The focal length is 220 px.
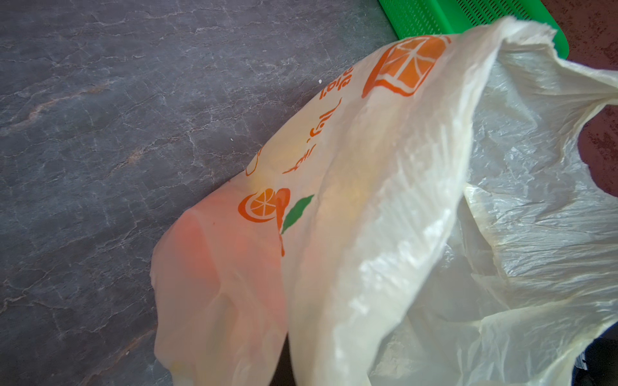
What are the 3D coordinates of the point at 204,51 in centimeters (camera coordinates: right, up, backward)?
(-15.1, 19.2, -31.9)

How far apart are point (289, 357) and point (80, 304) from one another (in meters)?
0.245

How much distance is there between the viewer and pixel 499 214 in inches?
8.20

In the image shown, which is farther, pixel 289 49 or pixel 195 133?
pixel 289 49

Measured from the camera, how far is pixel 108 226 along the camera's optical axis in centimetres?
22.1

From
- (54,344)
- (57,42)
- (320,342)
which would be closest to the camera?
(320,342)

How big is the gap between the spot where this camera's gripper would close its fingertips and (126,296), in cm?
20.9

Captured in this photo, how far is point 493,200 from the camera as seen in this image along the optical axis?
209 millimetres

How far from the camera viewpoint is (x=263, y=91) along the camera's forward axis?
1.048 feet

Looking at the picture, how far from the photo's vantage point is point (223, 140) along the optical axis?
11.03 inches

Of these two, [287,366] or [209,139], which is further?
[209,139]

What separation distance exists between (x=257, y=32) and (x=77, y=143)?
28.4 centimetres

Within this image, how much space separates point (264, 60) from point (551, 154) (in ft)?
1.145

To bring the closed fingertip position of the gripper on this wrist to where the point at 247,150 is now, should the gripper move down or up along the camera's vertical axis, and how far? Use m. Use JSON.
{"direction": "up", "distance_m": 0.101}

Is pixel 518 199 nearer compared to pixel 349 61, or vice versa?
pixel 518 199

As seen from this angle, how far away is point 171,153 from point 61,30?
0.717 ft

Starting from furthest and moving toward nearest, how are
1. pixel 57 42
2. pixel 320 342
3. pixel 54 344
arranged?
pixel 57 42
pixel 54 344
pixel 320 342

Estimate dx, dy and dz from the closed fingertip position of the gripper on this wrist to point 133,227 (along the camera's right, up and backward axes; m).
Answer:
(-0.180, 0.016, -0.132)

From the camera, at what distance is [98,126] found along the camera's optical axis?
0.823 feet

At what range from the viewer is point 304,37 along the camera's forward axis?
37.5cm

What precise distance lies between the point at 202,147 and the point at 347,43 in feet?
1.018

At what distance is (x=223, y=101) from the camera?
29.9 cm

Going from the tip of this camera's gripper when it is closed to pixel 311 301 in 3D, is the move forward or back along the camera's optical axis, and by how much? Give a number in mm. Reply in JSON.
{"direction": "back", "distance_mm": 25}

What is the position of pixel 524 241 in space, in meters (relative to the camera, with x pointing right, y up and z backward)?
(0.201, -0.043, -0.200)

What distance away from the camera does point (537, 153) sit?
175 millimetres

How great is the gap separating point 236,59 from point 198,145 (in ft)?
0.484

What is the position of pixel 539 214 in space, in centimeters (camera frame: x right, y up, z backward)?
(20.9, -2.0, -19.4)
